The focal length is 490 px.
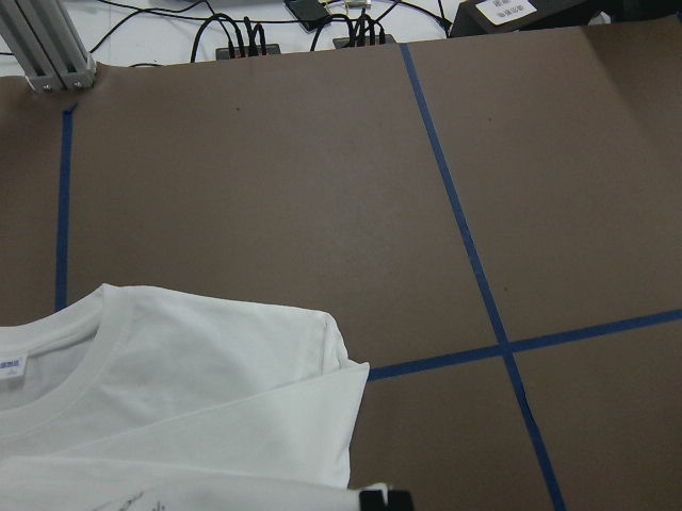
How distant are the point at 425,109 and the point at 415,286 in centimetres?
22.9

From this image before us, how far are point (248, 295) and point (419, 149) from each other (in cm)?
25.2

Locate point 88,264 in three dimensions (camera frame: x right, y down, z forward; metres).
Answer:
(-0.242, 0.010, 0.470)

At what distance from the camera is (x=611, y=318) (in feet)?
1.575

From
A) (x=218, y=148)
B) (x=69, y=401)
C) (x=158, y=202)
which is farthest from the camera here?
(x=218, y=148)

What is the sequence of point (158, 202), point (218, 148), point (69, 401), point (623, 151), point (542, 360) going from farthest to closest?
point (623, 151), point (218, 148), point (158, 202), point (542, 360), point (69, 401)

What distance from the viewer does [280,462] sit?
397mm

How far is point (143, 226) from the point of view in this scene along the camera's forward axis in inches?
19.33

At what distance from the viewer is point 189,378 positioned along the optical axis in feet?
1.395

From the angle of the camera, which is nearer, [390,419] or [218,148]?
[390,419]

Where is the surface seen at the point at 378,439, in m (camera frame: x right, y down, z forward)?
(0.031, 0.157, 0.418)

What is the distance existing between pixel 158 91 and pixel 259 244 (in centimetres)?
23.5

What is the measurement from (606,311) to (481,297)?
12.5 cm

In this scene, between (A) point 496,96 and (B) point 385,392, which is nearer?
(B) point 385,392

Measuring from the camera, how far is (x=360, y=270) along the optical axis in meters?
0.484

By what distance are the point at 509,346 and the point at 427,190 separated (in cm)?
18.3

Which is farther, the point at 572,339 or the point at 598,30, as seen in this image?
the point at 598,30

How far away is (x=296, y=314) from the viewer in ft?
1.481

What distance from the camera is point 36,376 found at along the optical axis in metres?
0.419

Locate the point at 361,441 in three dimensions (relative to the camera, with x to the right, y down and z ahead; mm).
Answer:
(16, 158, 416)

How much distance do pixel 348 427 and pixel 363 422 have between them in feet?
0.070

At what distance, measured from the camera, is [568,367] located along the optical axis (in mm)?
456

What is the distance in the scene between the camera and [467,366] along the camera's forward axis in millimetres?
450
